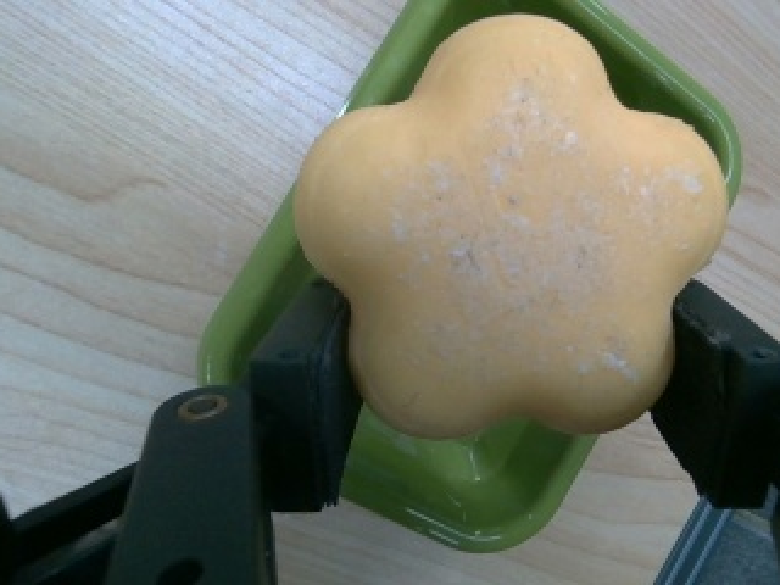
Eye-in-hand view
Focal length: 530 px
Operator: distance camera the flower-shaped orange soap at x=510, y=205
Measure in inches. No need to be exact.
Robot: approximately 3 inches
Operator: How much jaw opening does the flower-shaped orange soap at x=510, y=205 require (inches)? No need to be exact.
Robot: approximately 2 inches
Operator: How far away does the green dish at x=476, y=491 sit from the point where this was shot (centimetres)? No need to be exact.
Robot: approximately 14 centimetres
